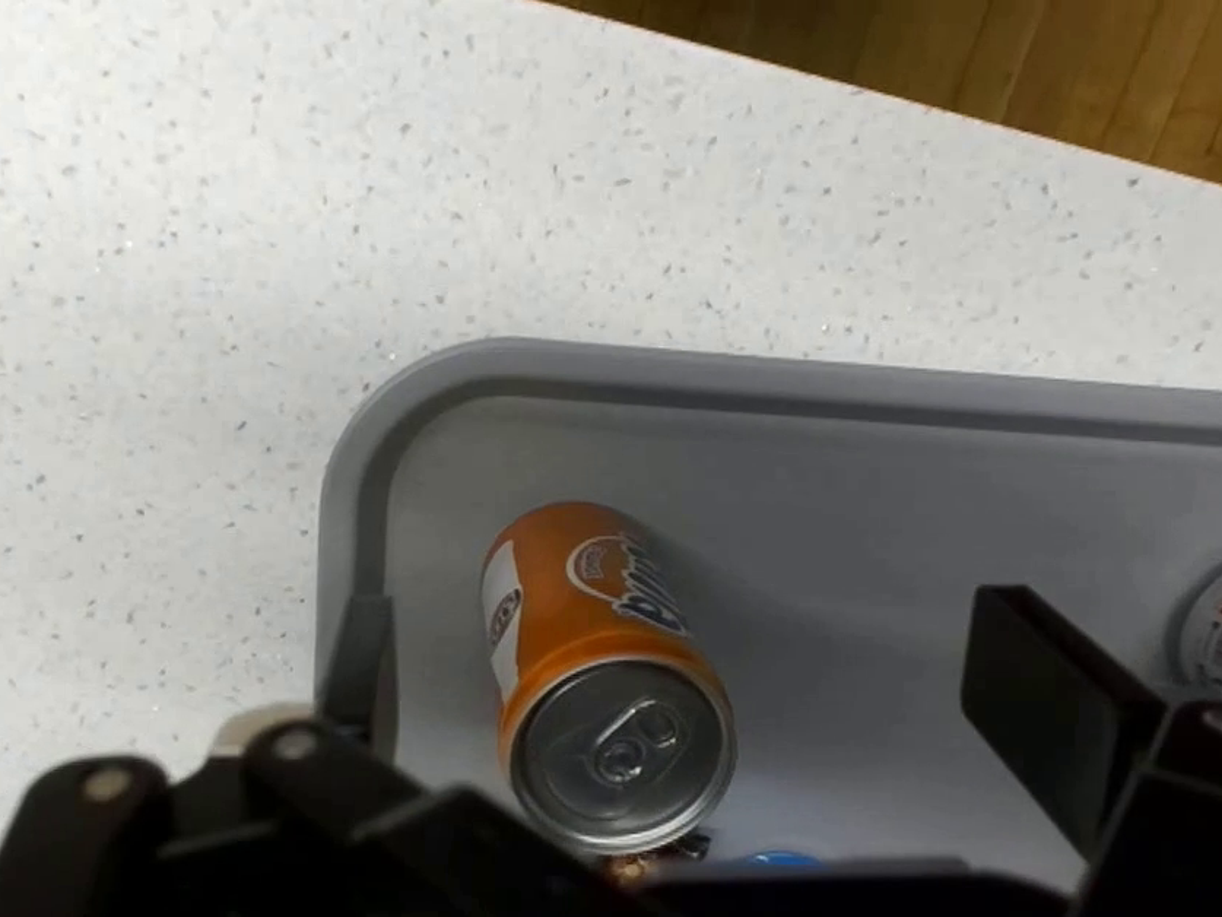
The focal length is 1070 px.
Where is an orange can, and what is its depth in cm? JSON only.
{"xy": [597, 644], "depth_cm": 24.5}
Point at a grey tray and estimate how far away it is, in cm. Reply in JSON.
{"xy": [853, 495], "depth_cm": 34.3}
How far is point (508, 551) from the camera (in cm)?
31.6
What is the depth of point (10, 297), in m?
0.310
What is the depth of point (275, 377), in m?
0.322
